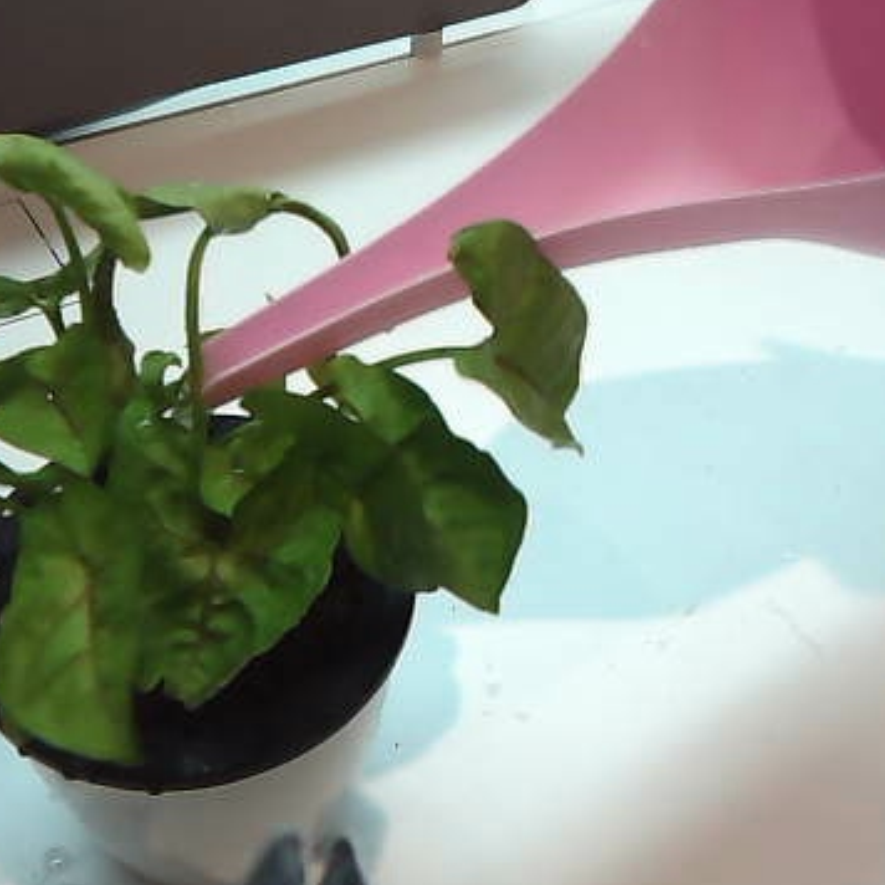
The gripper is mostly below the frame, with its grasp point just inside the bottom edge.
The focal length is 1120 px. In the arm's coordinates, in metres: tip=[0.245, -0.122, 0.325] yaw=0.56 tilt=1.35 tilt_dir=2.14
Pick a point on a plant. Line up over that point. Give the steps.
Plant: pixel (180, 538)
Where the gripper would land: below the image
Error right in the image ~ -0.046 m
Error up in the image ~ 0.121 m
Image right, in the arm's axes = (cos(yaw), sin(yaw)) = (cos(0.56), sin(0.56)) = (0.847, 0.531)
Image up, in the arm's axes = (-sin(yaw), cos(yaw)) = (-0.531, 0.847)
Move = error right * image right + error up * image up = -0.046 * (0.847, 0.531) + 0.121 * (-0.531, 0.847) = (-0.103, 0.078) m
Goal = tip + move = (0.245, -0.122) + (-0.103, 0.078) = (0.142, -0.044) m
Distance to move = sqrt((-0.103)**2 + 0.078**2) = 0.129 m
Already lined up (within 0.02 m)? 0.129 >= 0.02, so no
